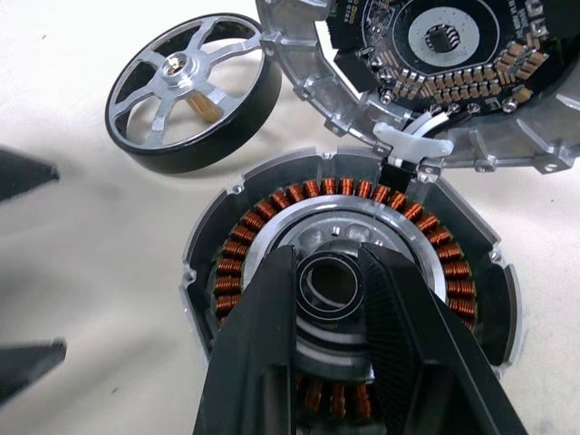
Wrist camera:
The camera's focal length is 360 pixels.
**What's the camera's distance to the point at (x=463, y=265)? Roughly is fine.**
11 centimeters.

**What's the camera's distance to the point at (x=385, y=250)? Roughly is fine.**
9 centimeters.

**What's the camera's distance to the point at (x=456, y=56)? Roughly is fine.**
9 centimeters.

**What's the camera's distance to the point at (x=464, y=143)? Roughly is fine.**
10 centimeters.

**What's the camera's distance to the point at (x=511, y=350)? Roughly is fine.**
9 centimeters.

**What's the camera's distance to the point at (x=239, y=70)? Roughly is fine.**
20 centimeters.

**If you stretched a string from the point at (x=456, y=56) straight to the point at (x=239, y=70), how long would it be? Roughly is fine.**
14 centimeters.

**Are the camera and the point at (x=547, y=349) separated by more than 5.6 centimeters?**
Yep.

